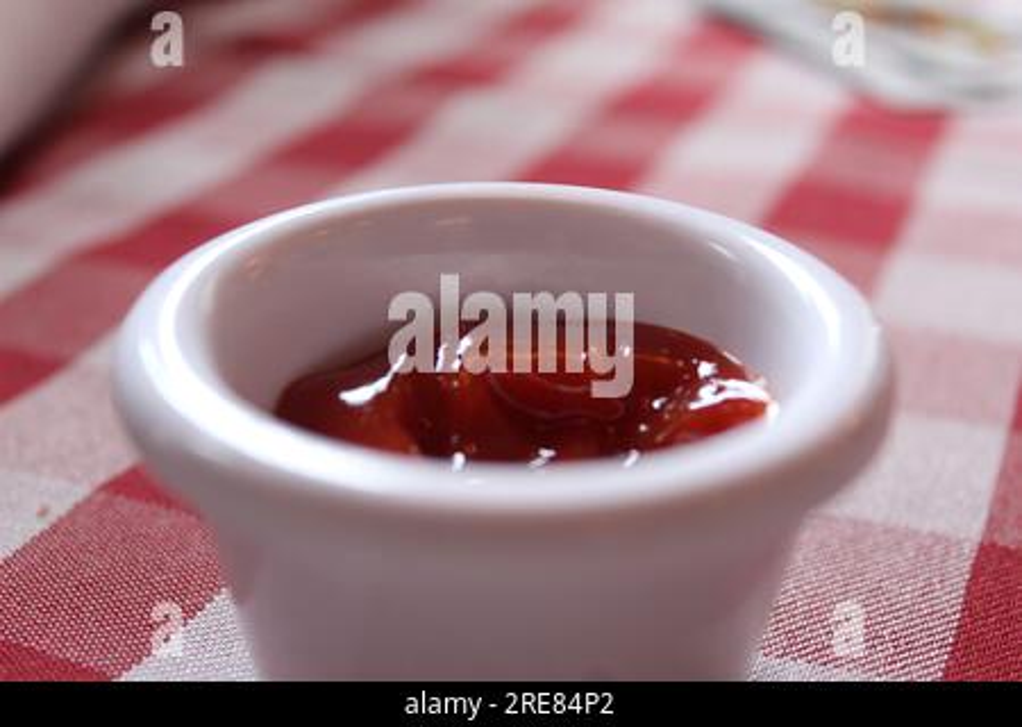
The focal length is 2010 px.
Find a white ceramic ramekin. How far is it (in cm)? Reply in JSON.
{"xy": [498, 525], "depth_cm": 17.1}
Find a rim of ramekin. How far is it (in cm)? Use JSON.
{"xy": [491, 489], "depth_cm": 17.3}
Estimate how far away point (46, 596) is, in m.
0.242
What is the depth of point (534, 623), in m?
0.180
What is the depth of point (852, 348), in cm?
19.4
